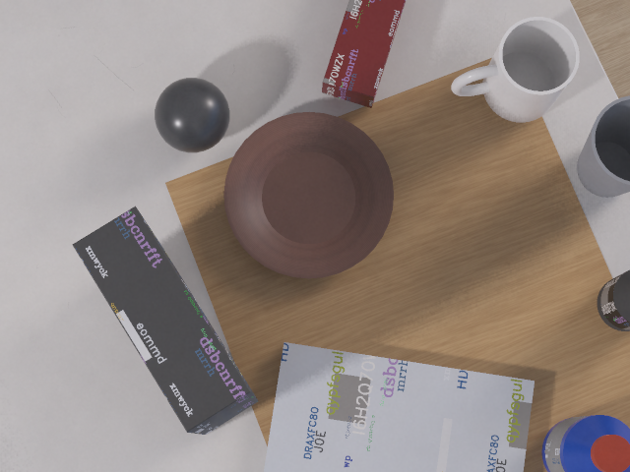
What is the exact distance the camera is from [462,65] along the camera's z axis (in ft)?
3.931

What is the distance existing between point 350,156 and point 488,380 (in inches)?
9.18

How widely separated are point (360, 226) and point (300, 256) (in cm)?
6.0

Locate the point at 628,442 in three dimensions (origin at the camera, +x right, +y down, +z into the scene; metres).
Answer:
(0.244, 0.161, 1.014)

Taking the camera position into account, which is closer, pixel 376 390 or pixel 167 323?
pixel 167 323

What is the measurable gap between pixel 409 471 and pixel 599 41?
1211mm

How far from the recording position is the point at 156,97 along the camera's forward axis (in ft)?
3.900

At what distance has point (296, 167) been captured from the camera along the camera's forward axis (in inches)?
46.29

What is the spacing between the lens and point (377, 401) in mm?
1132

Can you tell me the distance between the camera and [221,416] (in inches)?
40.17

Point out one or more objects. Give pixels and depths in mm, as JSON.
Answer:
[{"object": "bottle", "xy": [588, 445], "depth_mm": 1032}, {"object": "plate", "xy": [308, 195], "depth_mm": 1172}]

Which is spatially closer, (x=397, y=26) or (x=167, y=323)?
(x=167, y=323)

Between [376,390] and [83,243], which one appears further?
[376,390]

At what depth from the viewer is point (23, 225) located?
1168 millimetres

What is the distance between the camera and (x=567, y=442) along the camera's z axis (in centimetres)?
105.1

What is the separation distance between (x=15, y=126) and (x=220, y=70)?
193mm

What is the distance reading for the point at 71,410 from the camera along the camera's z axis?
44.98 inches

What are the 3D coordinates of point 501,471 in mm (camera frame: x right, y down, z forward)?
(161, 204, 1124)
